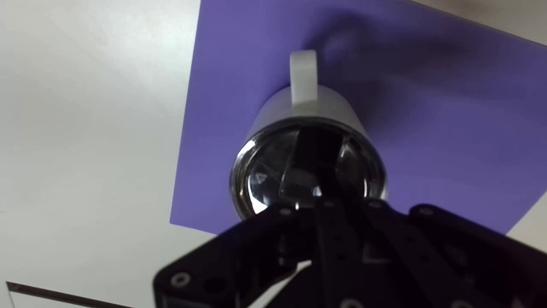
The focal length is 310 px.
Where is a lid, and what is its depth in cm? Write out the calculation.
Position in the image: (306, 150)
Edges: (231, 174), (375, 151)
Apparent span = √((375 - 231)² + (174 - 151)²) = 146 px
Physical span ≈ 8.0 cm
Distance from the camera = focal length · physical span / apparent span = 310 · 8.0 / 146 = 17.0 cm
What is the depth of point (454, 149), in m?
0.270
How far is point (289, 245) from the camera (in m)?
0.122
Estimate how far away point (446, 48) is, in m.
0.227
